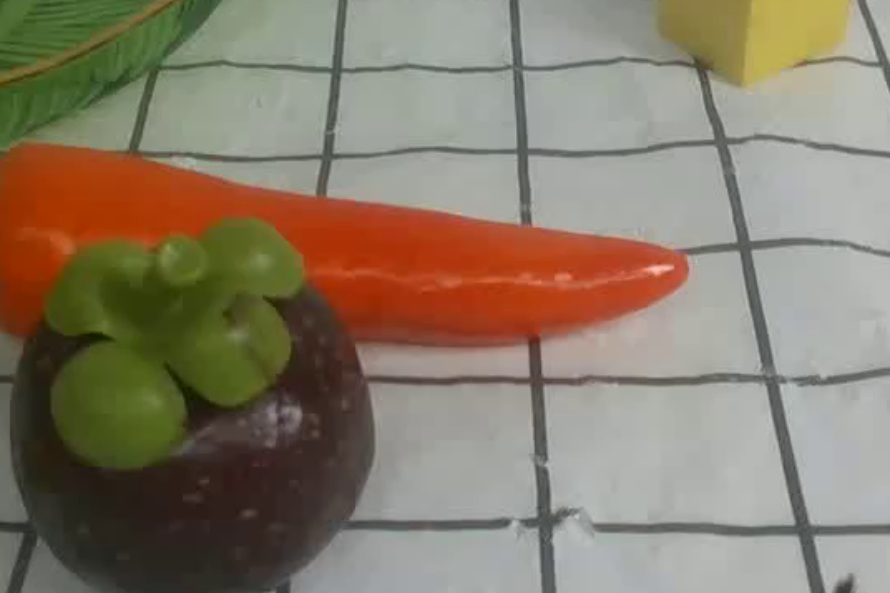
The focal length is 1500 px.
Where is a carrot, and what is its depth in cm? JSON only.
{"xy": [429, 276], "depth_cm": 31.9}
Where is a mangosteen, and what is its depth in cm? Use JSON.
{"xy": [193, 409], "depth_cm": 24.8}
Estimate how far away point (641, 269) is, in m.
0.328
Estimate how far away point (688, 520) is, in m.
0.297
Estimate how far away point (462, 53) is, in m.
0.420
